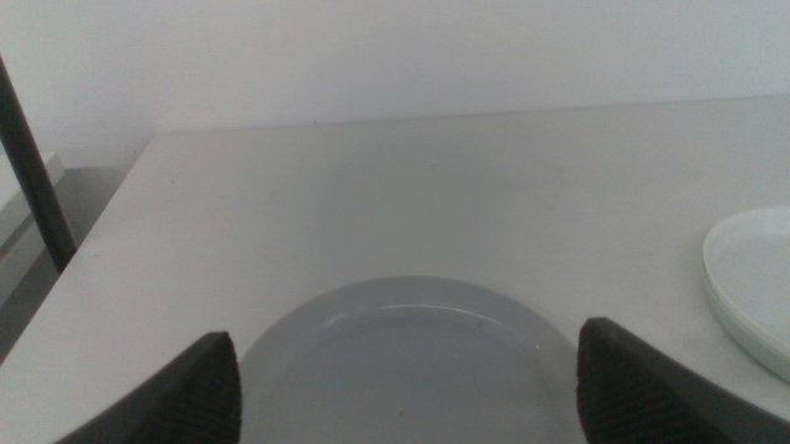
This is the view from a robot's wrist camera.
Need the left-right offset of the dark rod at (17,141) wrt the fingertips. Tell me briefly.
Close to 0.263 m left.
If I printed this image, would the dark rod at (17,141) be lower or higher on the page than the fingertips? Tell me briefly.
The dark rod at (17,141) is higher in the image.
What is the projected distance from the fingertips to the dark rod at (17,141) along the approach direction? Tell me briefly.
0.283 m forward.
